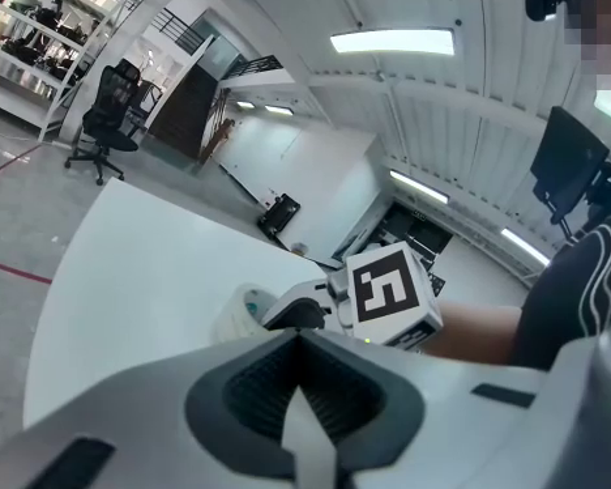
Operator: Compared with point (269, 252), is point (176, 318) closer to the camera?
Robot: yes
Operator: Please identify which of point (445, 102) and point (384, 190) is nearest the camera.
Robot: point (445, 102)
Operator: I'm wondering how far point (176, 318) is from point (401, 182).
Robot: approximately 4.51 meters
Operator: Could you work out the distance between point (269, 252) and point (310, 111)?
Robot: approximately 4.60 meters
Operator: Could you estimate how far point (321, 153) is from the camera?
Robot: approximately 3.76 meters
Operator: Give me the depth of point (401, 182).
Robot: approximately 3.87 meters
